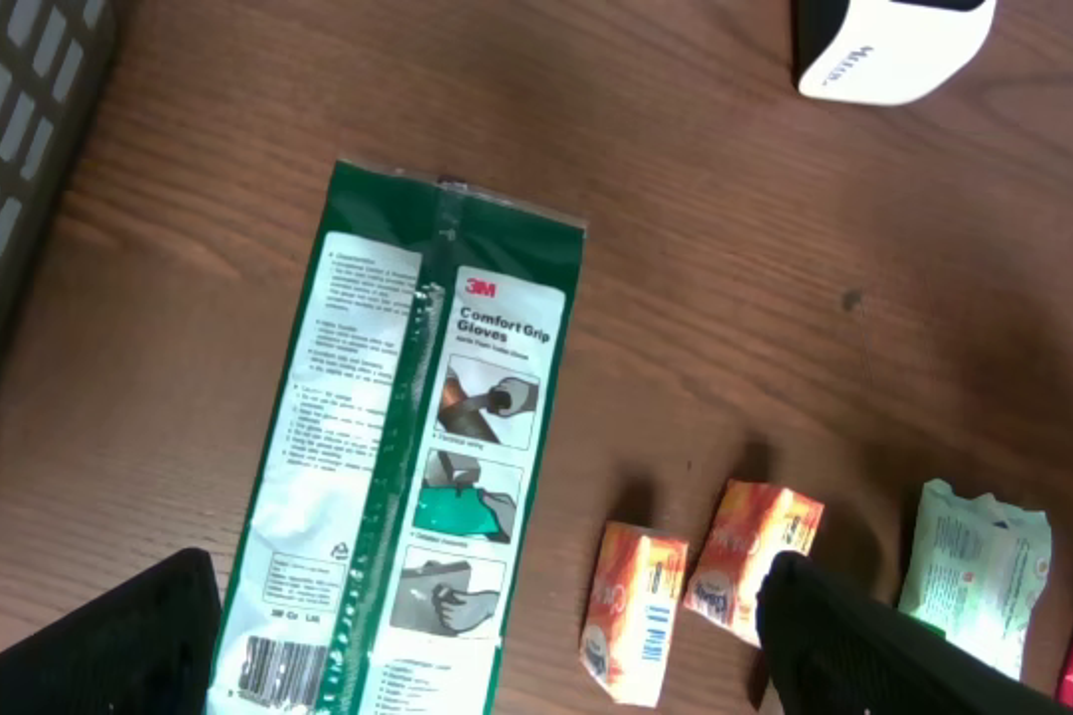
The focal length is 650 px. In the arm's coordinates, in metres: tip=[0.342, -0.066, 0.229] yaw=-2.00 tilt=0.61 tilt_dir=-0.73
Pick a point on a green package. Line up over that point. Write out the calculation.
Green package: at (370, 586)
Going straight down, the gripper lands at: (386, 484)
Gap right in the image ≈ -0.007 m
Gap up in the image ≈ -0.048 m
Image right, in the arm's axes = (cos(yaw), sin(yaw)) = (cos(-2.00), sin(-2.00)) = (-0.416, -0.909)
Image up, in the arm's axes = (-sin(yaw), cos(yaw)) = (0.909, -0.416)
Move = gap right · image right + gap up · image up = -0.007 · (-0.416, -0.909) + (-0.048) · (0.909, -0.416) = (-0.041, 0.026) m
Target = tip + move = (0.342, -0.066) + (-0.041, 0.026) = (0.301, -0.040) m
Distance to move = √((-0.041)² + 0.026²) = 0.049 m
Already lined up (within 0.02 m)? 0.049 ≥ 0.02, so no
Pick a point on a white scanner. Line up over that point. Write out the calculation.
White scanner: at (883, 48)
Going straight down, the gripper lands at: (386, 484)
Gap right in the image ≈ 0.261 m
Gap up in the image ≈ 0.239 m
Image right, in the arm's axes = (cos(yaw), sin(yaw)) = (cos(-2.00), sin(-2.00)) = (-0.416, -0.909)
Image up, in the arm's axes = (-sin(yaw), cos(yaw)) = (0.909, -0.416)
Move = gap right · image right + gap up · image up = 0.261 · (-0.416, -0.909) + 0.239 · (0.909, -0.416) = (0.109, -0.337) m
Target = tip + move = (0.342, -0.066) + (0.109, -0.337) = (0.451, -0.403) m
Distance to move = √(0.109² + (-0.337)²) = 0.354 m
Already lined up (within 0.02 m)? 0.354 ≥ 0.02, so no
